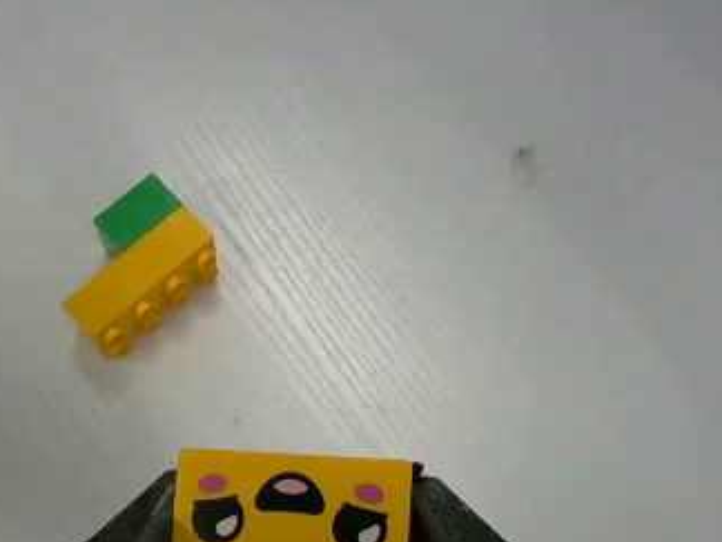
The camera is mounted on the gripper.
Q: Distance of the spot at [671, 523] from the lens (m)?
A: 0.357
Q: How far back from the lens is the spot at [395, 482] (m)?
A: 0.113
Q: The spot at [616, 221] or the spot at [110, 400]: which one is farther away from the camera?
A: spot at [616, 221]
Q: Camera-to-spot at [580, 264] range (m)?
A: 0.397
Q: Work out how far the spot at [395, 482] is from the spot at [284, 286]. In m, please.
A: 0.268
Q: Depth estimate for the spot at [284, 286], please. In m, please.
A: 0.377
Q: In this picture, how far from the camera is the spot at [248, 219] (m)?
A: 0.387
